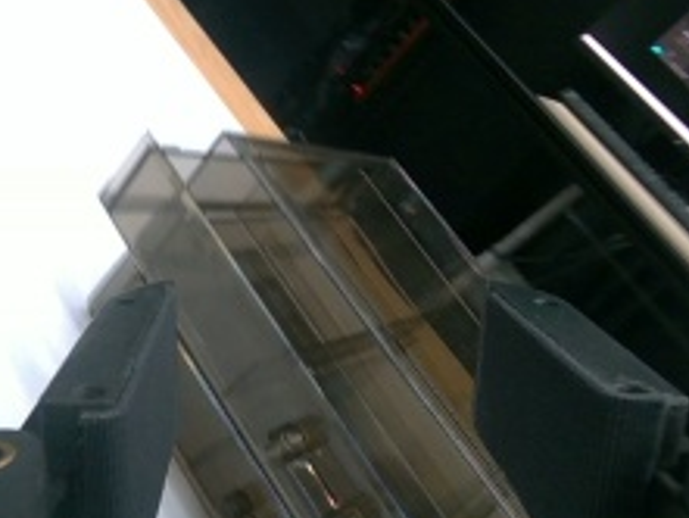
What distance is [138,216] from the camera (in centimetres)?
21.4

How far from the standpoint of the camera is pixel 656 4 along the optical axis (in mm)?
1606

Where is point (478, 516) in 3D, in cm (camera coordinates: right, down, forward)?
(3.9, 7.7, 20.4)

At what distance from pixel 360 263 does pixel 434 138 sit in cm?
172.8

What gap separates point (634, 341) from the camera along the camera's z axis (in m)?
1.756

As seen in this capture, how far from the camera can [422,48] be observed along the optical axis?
2034 mm

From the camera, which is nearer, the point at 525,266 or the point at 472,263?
the point at 472,263

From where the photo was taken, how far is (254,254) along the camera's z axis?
0.773ft

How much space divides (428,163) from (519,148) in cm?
26.0

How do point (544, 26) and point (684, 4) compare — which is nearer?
point (684, 4)

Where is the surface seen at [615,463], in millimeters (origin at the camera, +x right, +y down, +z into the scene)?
(28, 22, 74)

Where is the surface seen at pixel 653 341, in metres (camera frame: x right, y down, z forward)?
(0.747, 0.205, 1.738)

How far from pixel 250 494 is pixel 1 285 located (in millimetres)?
126

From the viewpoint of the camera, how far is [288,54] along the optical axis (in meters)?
1.905

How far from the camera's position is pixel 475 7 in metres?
2.007

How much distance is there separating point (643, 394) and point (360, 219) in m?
0.269

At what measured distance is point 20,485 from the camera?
0.057 metres

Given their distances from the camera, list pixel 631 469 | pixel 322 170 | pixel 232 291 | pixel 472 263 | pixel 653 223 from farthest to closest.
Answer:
pixel 653 223, pixel 472 263, pixel 322 170, pixel 232 291, pixel 631 469

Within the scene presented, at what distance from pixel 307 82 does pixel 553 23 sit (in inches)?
26.53

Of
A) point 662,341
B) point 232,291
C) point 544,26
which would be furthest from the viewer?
point 544,26

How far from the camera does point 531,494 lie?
89 millimetres

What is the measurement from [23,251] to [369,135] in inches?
74.65

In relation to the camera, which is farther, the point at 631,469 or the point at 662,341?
the point at 662,341
